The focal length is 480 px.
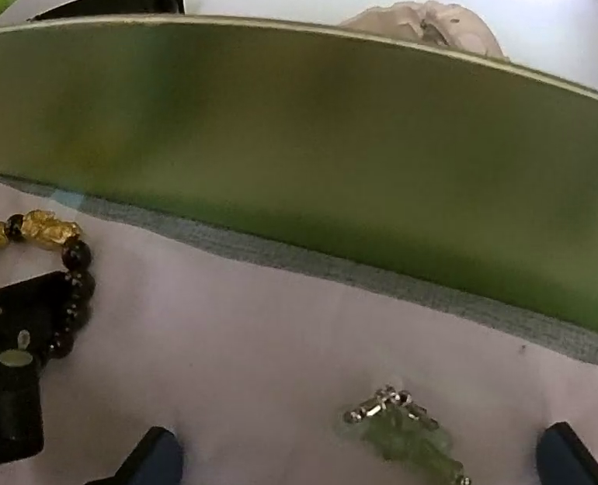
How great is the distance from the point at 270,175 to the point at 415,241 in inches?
1.48

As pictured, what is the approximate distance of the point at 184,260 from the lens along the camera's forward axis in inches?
5.40

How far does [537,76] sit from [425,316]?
2.85 inches

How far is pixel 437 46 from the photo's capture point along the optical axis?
0.220 feet

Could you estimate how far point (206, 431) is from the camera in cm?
11.1

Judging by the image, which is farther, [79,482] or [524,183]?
[79,482]

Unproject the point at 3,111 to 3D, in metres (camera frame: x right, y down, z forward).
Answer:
(-0.093, -0.043, 0.126)

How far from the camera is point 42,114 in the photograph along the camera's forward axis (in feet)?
0.396

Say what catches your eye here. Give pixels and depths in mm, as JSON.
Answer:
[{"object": "green box", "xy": [336, 169], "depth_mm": 100}]

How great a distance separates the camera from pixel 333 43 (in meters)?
0.073

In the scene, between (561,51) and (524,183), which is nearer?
(524,183)

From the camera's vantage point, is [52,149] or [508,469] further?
[52,149]

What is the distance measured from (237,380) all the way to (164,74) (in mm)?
75

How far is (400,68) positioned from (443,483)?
0.292 ft

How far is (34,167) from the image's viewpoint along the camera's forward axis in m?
0.152

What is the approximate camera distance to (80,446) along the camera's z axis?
4.38 inches

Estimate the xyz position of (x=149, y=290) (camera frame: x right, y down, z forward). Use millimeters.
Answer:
(-43, 13, 133)

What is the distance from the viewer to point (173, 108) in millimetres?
101
